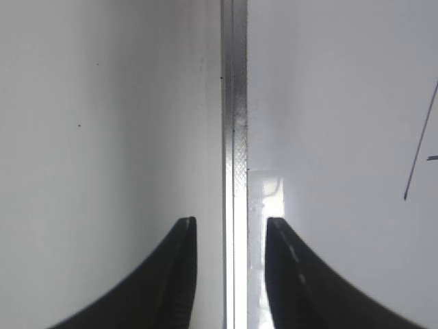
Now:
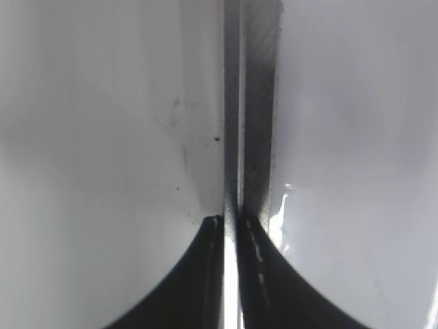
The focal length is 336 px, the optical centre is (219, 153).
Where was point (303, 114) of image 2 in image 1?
[259, 64]
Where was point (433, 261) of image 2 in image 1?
[328, 141]
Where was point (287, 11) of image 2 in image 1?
[249, 19]
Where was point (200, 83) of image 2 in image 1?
[213, 50]
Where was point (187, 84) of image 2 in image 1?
[207, 50]
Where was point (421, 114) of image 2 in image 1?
[310, 64]
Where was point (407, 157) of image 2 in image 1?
[307, 84]
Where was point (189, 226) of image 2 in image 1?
[206, 123]
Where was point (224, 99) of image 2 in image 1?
[224, 57]
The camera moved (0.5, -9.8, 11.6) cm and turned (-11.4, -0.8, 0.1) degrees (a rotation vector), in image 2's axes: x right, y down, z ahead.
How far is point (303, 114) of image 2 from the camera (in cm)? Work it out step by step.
In image 1: (259, 64)
Lens distortion: small
Corrected for the turn = (259, 64) rotated by (11.4, 0.8, -0.1) degrees = (267, -13)
Shift in y = -13 - 114 = -127 px
Pixels from centre = -13 - 153 = -166 px
Depth = (focal length · move down - pixels from centre · move ahead) / shift = (336 · (-9.8) - (-166) · 11.6) / (-127) = (-3292.8 - (-1925.6)) / (-127) = -1367.2 / (-127) = 10.8 cm
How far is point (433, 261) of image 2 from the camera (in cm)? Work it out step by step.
In image 1: (328, 141)
Lens distortion: small
Corrected for the turn = (328, 141) rotated by (11.4, 0.8, -0.1) degrees = (336, 72)
Shift in y = 72 - 261 = -189 px
Pixels from centre = 72 - 153 = -81 px
Depth = (focal length · move down - pixels from centre · move ahead) / shift = (336 · (-9.8) - (-81) · 11.6) / (-189) = (-3292.8 - (-939.6)) / (-189) = -2353.2 / (-189) = 12.5 cm
